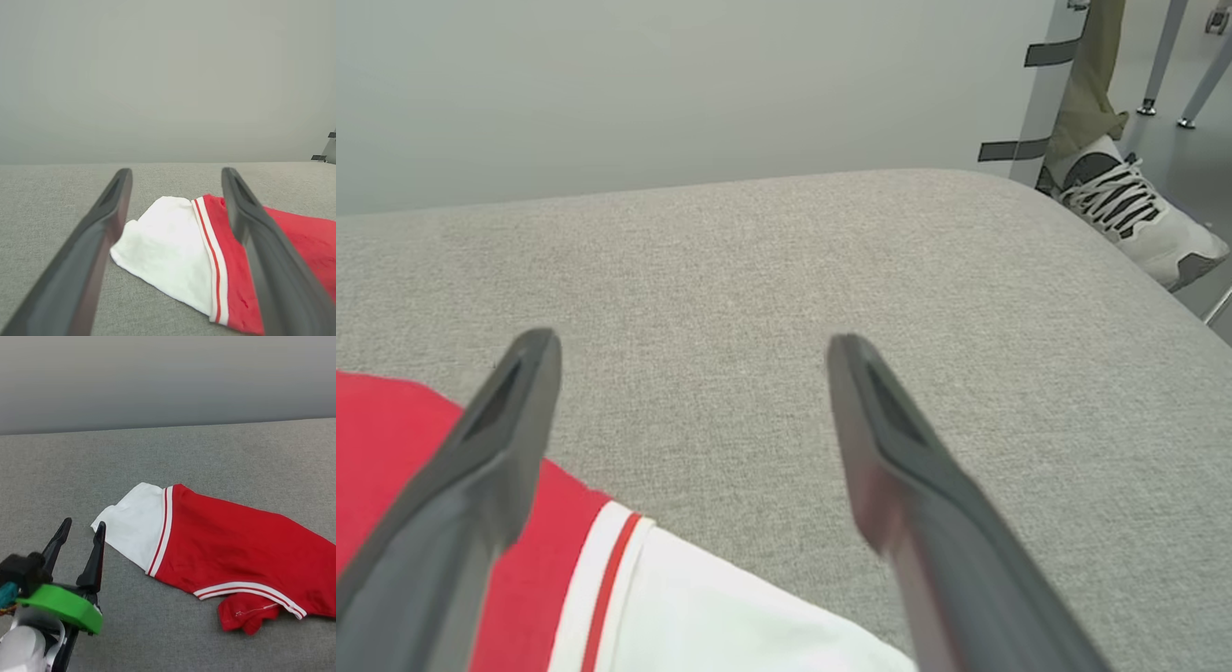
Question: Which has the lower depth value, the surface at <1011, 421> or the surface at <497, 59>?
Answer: surface at <1011, 421>

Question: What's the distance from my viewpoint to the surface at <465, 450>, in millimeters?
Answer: 77

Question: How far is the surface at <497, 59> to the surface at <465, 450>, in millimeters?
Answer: 580

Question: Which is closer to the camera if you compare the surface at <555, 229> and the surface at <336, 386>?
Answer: surface at <336, 386>

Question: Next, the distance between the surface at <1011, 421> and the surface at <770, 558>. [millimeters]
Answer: 124

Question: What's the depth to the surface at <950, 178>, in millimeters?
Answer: 504

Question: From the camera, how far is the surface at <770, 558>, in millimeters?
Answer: 239

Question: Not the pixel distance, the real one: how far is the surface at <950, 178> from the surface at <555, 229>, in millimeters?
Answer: 284

